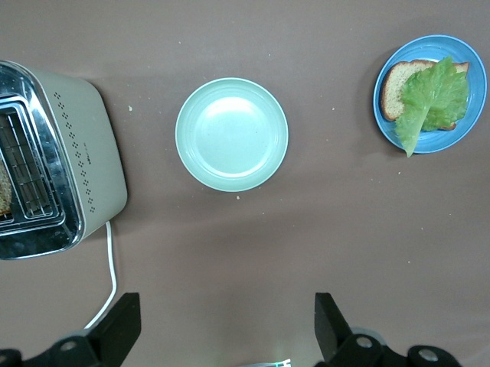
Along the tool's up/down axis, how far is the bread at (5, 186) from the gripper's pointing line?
0.043 metres up
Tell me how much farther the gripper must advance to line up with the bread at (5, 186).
approx. 0.220 metres
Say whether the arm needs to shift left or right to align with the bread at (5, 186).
left
